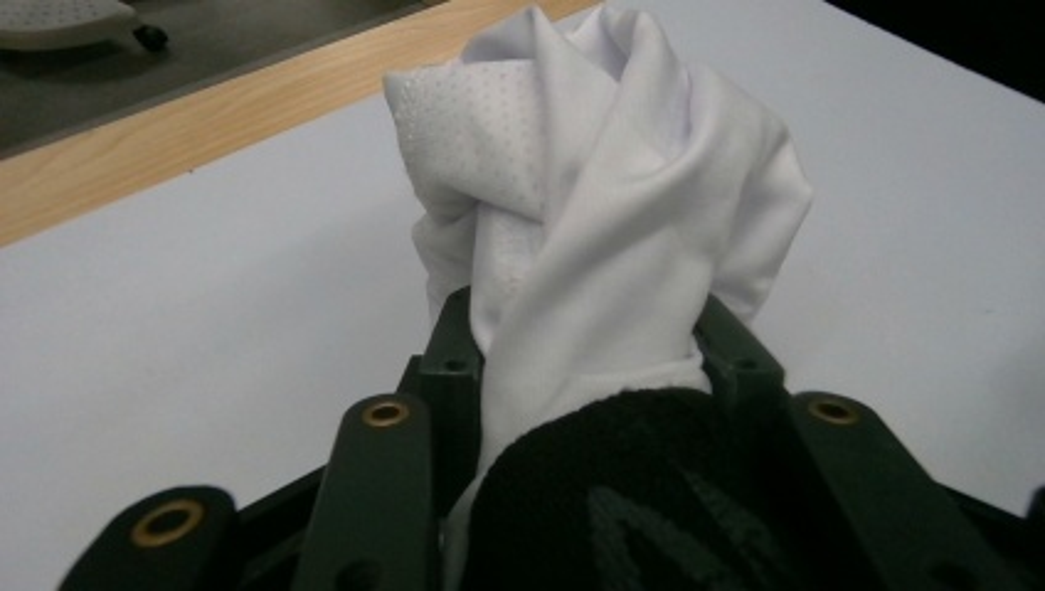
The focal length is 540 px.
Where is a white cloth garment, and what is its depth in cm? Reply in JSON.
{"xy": [612, 188], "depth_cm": 8.0}
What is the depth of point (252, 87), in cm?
32.8
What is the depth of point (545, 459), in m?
0.067
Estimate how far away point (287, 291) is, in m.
0.215
